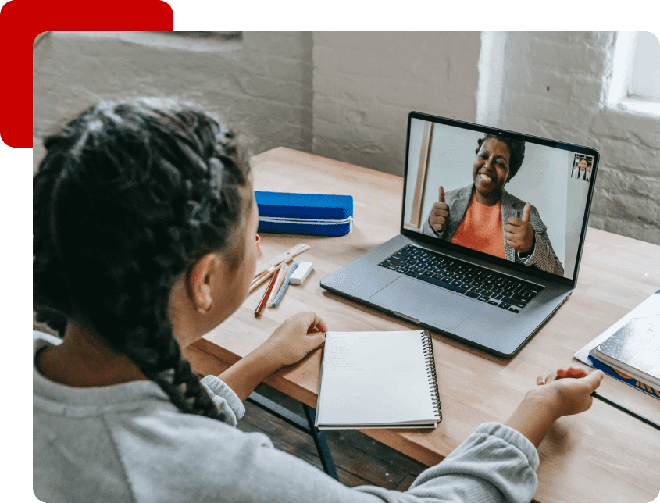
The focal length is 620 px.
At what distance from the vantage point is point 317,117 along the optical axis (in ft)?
6.29

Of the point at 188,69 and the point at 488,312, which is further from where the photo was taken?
the point at 188,69

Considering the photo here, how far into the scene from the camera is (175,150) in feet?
1.86

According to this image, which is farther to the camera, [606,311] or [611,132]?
[611,132]

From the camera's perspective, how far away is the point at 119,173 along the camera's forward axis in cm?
54

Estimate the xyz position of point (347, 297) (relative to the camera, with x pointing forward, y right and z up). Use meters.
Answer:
(1.08, 0.03, -0.08)

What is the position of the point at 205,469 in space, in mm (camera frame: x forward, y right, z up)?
(569, -115, -200)

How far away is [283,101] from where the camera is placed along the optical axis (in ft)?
6.84

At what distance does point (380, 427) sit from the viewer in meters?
0.79

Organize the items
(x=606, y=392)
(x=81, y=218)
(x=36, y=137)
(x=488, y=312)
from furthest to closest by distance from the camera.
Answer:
(x=488, y=312) > (x=606, y=392) > (x=36, y=137) > (x=81, y=218)

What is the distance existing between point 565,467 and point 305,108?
1539 mm

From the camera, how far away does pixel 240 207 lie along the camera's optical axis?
0.63m

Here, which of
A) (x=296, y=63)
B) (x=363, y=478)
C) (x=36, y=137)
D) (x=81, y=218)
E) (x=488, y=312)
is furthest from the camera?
(x=296, y=63)

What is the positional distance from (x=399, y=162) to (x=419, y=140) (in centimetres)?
61

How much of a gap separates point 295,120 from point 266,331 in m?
1.22

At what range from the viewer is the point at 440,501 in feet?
2.18

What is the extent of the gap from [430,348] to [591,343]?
0.25m

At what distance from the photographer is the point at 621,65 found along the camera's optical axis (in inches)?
59.8

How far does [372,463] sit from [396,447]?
0.77 m

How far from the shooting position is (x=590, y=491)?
70 cm

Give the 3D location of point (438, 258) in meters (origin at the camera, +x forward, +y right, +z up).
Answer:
(1.18, 0.21, -0.01)

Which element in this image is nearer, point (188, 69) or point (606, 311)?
point (606, 311)

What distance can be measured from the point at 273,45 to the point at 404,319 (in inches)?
52.0
